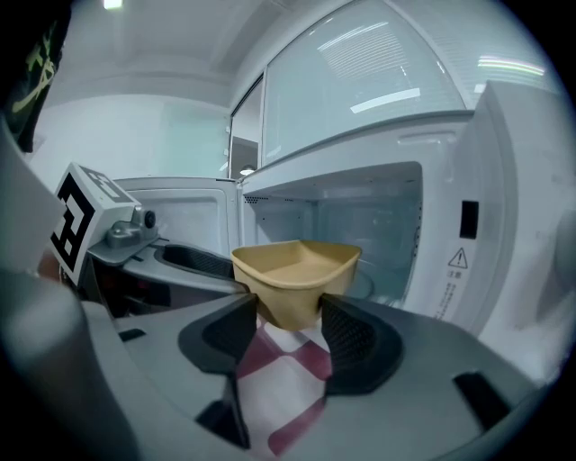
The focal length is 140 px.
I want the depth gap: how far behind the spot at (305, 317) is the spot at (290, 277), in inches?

about 2.3 inches

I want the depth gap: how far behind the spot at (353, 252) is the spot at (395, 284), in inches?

about 3.1 inches

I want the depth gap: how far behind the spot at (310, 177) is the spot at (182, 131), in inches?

about 41.2 inches

